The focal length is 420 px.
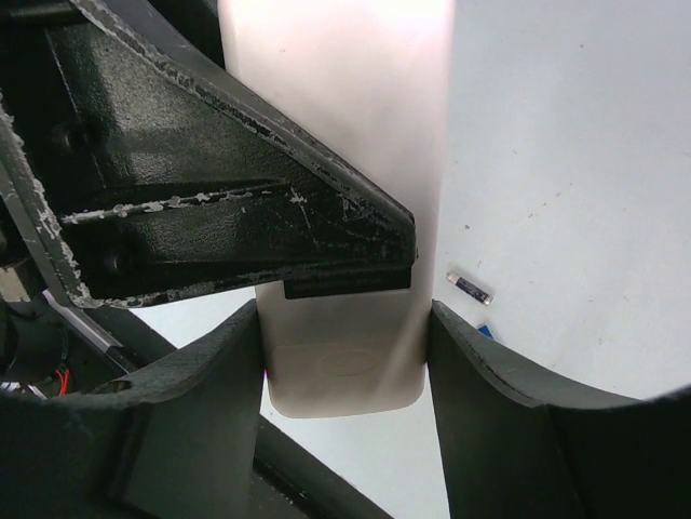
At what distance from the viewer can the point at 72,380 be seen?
447 mm

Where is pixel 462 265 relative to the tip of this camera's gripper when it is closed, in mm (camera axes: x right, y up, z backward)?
(103, 14, -234)

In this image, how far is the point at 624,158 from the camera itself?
372 mm

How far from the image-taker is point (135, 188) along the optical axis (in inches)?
3.83

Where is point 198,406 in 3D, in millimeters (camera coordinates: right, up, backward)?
(-28, -27, -78)

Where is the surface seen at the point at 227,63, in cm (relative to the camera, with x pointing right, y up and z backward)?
(-2.8, 4.5, -9.6)

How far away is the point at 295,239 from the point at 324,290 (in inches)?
0.70

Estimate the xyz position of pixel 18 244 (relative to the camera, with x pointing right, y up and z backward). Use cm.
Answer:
(-7.6, 0.4, -9.6)

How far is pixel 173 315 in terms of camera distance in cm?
44.5

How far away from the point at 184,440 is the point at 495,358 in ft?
0.212

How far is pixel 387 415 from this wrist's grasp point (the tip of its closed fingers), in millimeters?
247

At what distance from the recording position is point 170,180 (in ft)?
0.321

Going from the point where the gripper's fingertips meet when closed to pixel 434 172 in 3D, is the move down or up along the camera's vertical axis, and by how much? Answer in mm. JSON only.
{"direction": "up", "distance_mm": 39}

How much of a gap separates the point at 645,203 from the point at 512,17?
0.236 metres

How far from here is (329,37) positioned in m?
0.089

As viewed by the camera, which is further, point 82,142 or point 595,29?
point 595,29

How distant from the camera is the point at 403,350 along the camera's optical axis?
0.128 meters

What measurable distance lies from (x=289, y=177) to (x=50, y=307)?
502 millimetres

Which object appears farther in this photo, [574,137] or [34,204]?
[574,137]

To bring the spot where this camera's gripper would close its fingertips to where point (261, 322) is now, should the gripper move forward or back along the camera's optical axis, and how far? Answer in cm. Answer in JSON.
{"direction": "back", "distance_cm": 2.3}

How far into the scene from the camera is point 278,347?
12.4 centimetres

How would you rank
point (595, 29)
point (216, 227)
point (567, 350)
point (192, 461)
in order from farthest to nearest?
1. point (595, 29)
2. point (567, 350)
3. point (216, 227)
4. point (192, 461)

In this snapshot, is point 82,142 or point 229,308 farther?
point 229,308

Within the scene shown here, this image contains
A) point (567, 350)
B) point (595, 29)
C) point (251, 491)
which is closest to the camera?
point (567, 350)

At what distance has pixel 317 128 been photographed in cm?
9.9

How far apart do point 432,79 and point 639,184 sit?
1.171 feet
